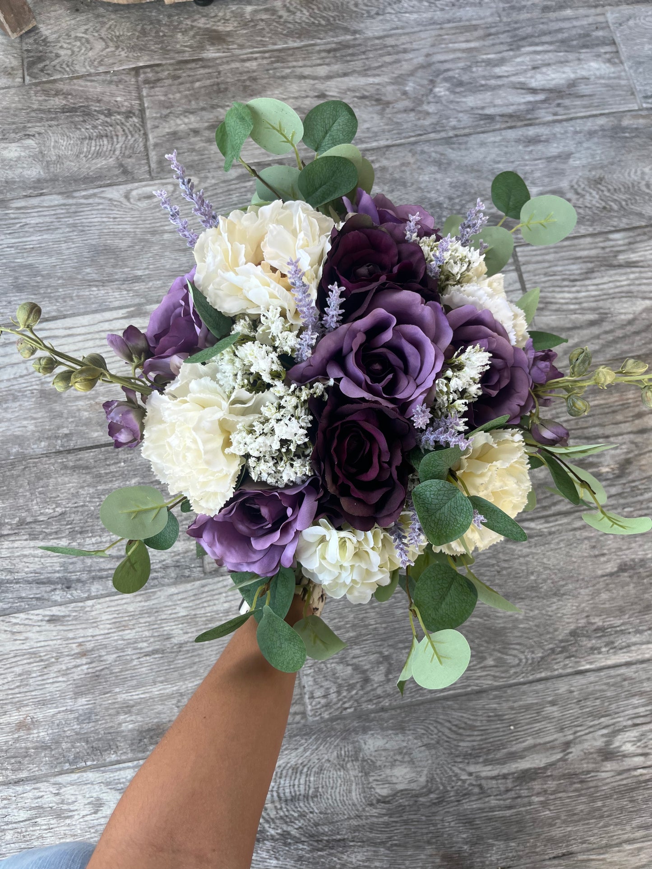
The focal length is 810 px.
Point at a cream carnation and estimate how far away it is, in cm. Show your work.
Position in the image: (198, 435)
Edge pixels: (195, 510), (201, 366)
Apparent size = √((201 - 195)² + (510 - 366)²) = 144 px
Actual size ≈ 8.7 cm
Depth = focal length × actual size / apparent size = 810 × 8.7 / 144 = 48.9 cm
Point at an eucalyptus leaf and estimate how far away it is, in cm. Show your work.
Position in the image: (75, 551)
Edge pixels: (38, 547), (108, 554)
Apparent size = √((108 - 38)² + (554 - 547)²) = 70 px
Actual size ≈ 4.7 cm
Depth = focal length × actual size / apparent size = 810 × 4.7 / 70 = 54.4 cm
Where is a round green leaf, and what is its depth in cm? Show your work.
Position in the image: (134, 512)
Edge pixels: (100, 512), (167, 511)
Apparent size = √((167 - 100)² + (512 - 511)²) = 67 px
Actual size ≈ 4.3 cm
Depth = focal length × actual size / apparent size = 810 × 4.3 / 67 = 52.0 cm
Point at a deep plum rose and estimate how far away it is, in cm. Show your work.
Position in the image: (383, 352)
Edge pixels: (295, 381), (450, 328)
Apparent size = √((450 - 295)² + (381 - 328)²) = 164 px
Actual size ≈ 9.5 cm
Depth = focal length × actual size / apparent size = 810 × 9.5 / 164 = 46.9 cm
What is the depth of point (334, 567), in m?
0.507
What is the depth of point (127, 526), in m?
0.524
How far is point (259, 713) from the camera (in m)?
0.615
